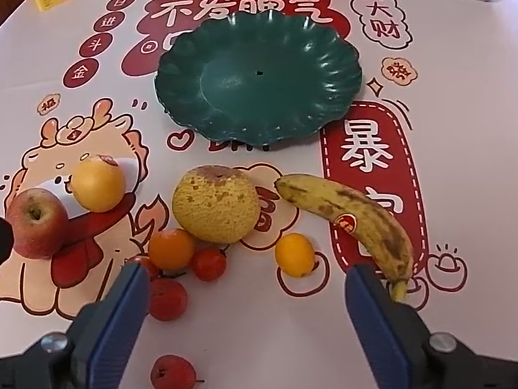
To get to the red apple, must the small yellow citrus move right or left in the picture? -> Left.
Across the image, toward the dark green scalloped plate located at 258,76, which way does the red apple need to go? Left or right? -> Right.
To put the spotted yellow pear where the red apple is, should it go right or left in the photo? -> Left.
